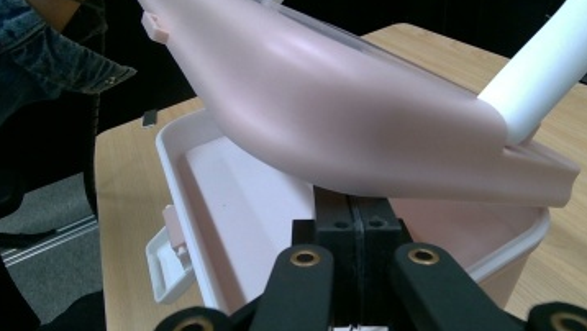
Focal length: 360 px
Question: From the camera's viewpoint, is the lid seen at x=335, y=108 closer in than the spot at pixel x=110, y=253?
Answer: Yep

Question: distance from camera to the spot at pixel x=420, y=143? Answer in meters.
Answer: 0.080 m

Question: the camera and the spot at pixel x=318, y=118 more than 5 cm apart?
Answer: Yep

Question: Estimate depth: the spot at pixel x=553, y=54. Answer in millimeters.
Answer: 84 mm

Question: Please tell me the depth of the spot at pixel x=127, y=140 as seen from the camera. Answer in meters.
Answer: 0.536 m

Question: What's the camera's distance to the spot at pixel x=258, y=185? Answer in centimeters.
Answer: 24.1 cm

